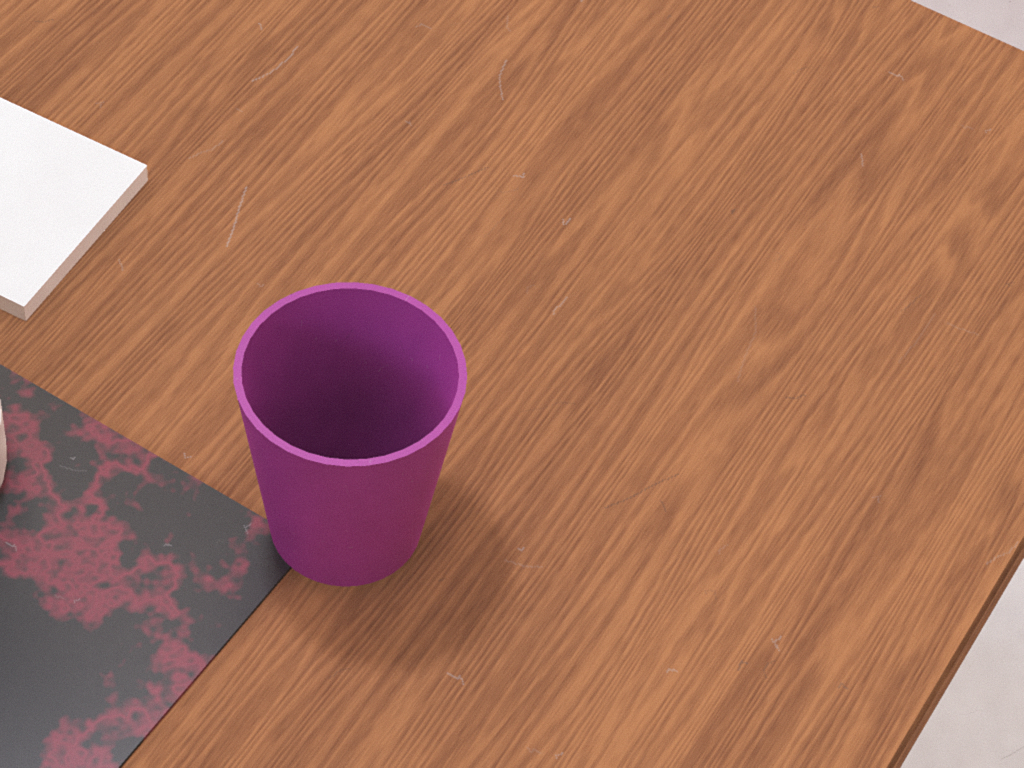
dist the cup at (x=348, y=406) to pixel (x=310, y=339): 4.2 centimetres
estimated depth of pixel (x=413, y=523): 102.4 centimetres
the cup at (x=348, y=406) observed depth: 105.5 centimetres
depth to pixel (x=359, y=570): 103.4 centimetres
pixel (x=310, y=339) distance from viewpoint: 102.4 centimetres
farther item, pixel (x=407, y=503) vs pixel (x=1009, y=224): pixel (x=1009, y=224)
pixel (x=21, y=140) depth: 116.6 centimetres
